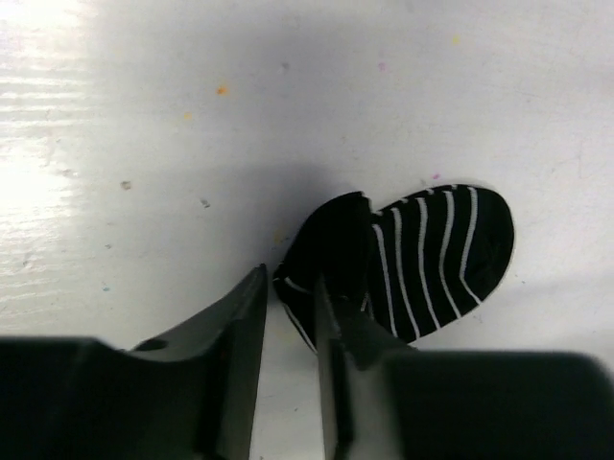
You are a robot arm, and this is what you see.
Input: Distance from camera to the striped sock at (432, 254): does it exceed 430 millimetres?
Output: no
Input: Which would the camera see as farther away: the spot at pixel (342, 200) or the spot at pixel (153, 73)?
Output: the spot at pixel (342, 200)
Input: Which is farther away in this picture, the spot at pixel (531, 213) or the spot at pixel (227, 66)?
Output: the spot at pixel (531, 213)
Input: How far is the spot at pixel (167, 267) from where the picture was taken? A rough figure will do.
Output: about 140 millimetres
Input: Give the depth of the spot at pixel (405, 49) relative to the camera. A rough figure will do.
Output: about 136 millimetres
